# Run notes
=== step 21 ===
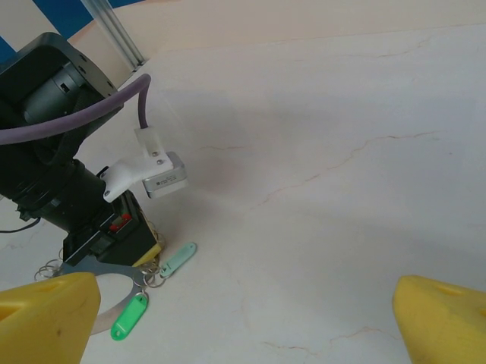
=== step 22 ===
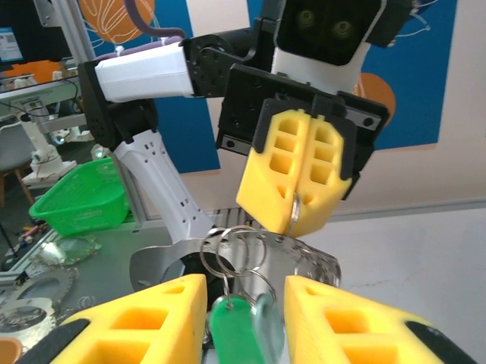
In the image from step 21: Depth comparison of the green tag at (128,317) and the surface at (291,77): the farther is the surface at (291,77).
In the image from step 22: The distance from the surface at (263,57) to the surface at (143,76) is 15.9 centimetres.
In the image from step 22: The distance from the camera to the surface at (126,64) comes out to 35.7 centimetres.
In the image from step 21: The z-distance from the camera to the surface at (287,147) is 38.9 centimetres.
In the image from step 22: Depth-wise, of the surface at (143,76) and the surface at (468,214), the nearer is the surface at (143,76).
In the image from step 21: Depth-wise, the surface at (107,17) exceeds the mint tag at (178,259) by 43.4 centimetres.
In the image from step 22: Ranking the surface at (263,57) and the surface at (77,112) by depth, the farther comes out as the surface at (77,112).
